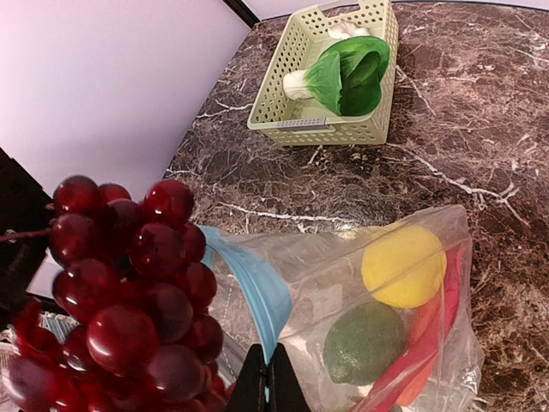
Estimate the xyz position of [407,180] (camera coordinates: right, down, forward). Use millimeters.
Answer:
(181, -33, 349)

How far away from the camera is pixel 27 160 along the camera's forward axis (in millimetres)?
509

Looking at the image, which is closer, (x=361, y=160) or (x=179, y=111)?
(x=361, y=160)

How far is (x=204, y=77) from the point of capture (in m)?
0.774

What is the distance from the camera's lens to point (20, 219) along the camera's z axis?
114 mm

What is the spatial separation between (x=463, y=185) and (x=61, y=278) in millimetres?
378

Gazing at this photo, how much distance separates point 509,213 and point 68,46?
85.8cm

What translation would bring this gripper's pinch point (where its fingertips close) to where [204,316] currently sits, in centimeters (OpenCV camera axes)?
(-2.3, -1.2, 0.7)

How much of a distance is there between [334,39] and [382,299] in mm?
515

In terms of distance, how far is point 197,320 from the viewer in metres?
0.097

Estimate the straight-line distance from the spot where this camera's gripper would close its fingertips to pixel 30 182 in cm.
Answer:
15.1

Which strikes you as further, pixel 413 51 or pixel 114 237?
pixel 413 51

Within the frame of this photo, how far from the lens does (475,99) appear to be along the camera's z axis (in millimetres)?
316

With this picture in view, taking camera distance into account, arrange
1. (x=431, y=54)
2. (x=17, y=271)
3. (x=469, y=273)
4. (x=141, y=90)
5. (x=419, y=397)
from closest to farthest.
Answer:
(x=17, y=271) < (x=419, y=397) < (x=469, y=273) < (x=431, y=54) < (x=141, y=90)

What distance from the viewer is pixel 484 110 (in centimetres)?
30.5

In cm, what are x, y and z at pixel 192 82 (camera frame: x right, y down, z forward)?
(-20.6, -34.4, 75.2)

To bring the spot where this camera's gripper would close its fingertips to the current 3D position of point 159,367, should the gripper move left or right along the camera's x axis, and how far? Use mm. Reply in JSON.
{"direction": "left", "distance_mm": 34}

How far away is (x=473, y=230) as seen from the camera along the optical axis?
0.275 m

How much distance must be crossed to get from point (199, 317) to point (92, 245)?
0.045 metres

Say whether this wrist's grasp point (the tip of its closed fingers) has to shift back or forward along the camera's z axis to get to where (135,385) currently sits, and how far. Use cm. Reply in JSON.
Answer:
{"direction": "back", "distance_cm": 1.7}

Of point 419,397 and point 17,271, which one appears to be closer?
point 17,271

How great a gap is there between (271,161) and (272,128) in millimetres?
100

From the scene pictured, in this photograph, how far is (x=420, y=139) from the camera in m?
0.353

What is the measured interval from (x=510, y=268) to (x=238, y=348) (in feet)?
1.244

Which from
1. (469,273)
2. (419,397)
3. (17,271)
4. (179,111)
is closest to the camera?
(17,271)

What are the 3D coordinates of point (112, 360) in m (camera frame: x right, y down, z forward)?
(-0.044, 0.044, 0.067)

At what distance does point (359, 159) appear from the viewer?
1.323ft
